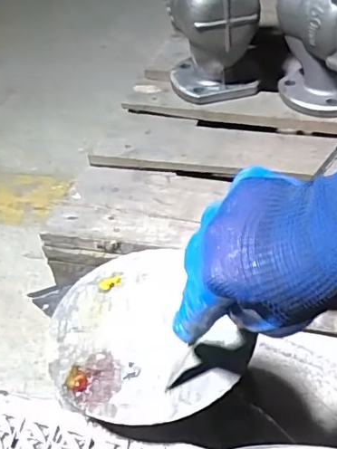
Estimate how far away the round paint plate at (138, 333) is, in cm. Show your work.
Edge pixels: (49, 337), (256, 337)
True span ~ 16.4 cm
Span in the image = 256 - 49 = 207 px
Focal length ~ 510 px
Depth = focal length * true span / span in the image = 510 * 16.4 / 207 = 40.4 cm
